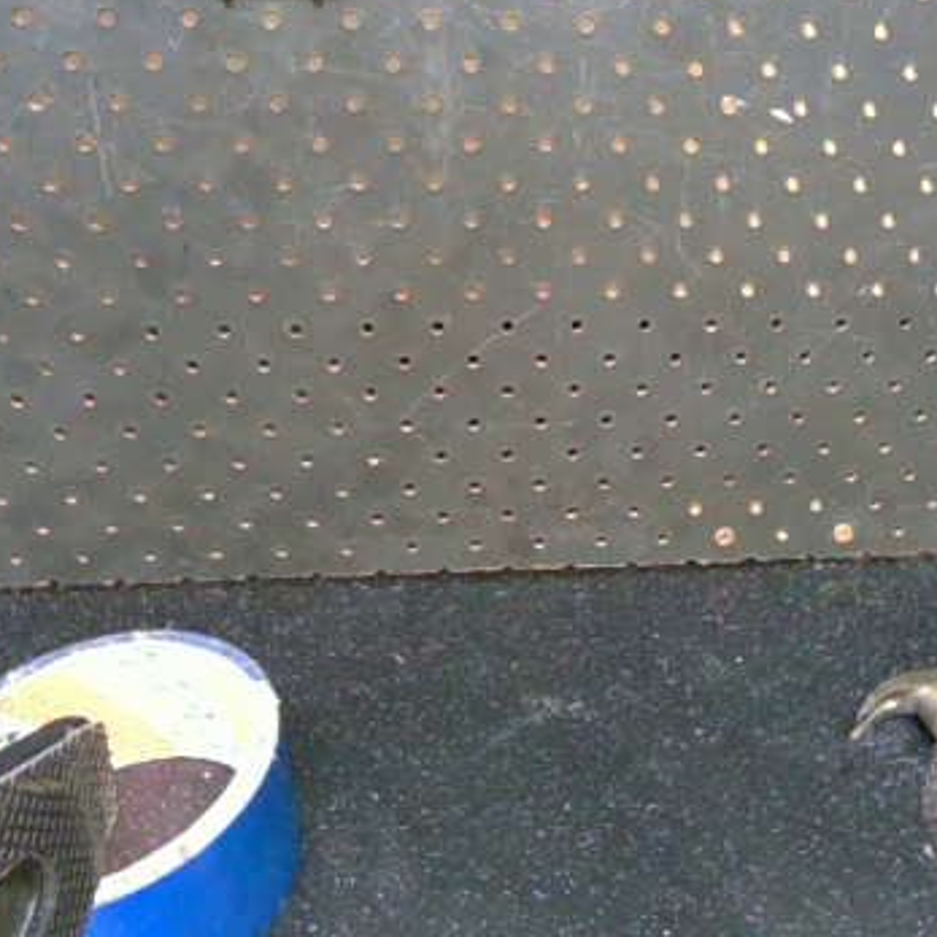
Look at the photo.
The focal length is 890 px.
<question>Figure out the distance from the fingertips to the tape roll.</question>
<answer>8.0 inches</answer>
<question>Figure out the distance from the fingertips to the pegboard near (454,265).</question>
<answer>10.0 inches</answer>
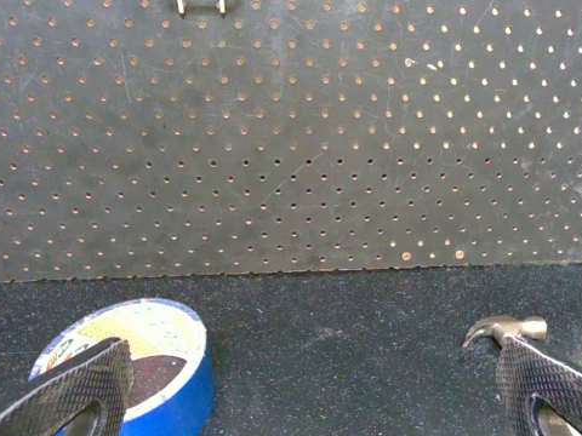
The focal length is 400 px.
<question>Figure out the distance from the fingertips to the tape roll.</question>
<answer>8.0 inches</answer>
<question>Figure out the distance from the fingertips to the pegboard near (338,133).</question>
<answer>10.1 inches</answer>
